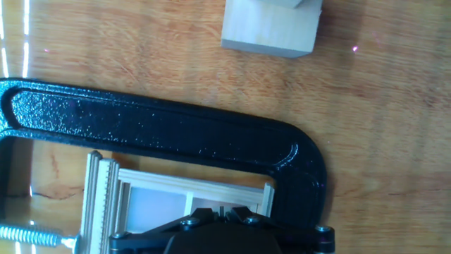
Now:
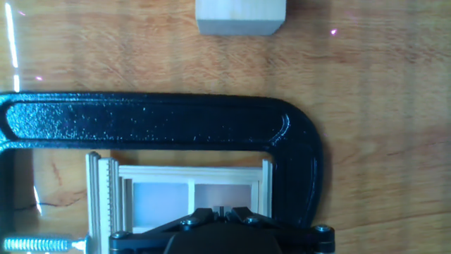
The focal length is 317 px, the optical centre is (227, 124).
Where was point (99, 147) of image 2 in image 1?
[102, 147]
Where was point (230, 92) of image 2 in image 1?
[242, 110]
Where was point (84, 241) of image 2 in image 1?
[74, 239]
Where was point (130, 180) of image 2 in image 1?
[128, 184]
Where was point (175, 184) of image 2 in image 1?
[173, 194]
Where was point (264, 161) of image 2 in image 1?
[266, 185]
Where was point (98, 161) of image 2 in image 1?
[99, 161]
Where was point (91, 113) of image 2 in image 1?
[98, 112]
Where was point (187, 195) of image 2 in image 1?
[183, 206]
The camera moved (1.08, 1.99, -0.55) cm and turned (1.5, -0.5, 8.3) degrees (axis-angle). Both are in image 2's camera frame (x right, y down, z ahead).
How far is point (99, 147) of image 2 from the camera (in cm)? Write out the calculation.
Match in image 1: (102, 147)
Lens distortion: small
Corrected for the turn = (102, 147) rotated by (-1.5, 0.5, -8.3) degrees = (110, 173)
Shift in y = 173 - 147 = 26 px
Pixels from centre = 173 - 124 = 49 px
Depth = (focal length * move down - pixels from centre * move ahead) / shift = (317 * 1.99 - 49 * (-0.55)) / 26 = (630.83 - (-26.95)) / 26 = 657.78 / 26 = 25.3 cm
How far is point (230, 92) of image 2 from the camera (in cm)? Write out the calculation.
Match in image 1: (242, 110)
Lens distortion: small
Corrected for the turn = (242, 110) rotated by (-1.5, 0.5, -8.3) degrees = (243, 116)
Shift in y = 116 - 92 = 24 px
Pixels from centre = 116 - 124 = -8 px
Depth = (focal length * move down - pixels from centre * move ahead) / shift = (317 * 1.99 - (-8) * (-0.55)) / 24 = (630.83 - 4.4) / 24 = 626.43 / 24 = 26.1 cm
